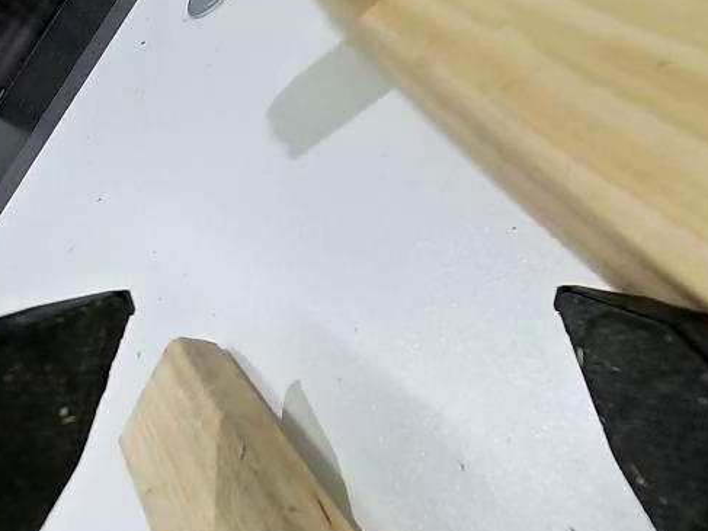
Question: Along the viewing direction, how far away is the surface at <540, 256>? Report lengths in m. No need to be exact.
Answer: around 0.11 m

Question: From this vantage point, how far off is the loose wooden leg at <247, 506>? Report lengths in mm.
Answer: around 111 mm

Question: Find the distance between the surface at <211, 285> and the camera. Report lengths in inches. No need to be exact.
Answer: around 8 in

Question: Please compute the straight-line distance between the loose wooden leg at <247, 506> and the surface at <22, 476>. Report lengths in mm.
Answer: around 58 mm

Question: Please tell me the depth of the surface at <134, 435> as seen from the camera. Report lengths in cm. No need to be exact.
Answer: around 15 cm

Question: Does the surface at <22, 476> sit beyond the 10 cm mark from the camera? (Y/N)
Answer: N

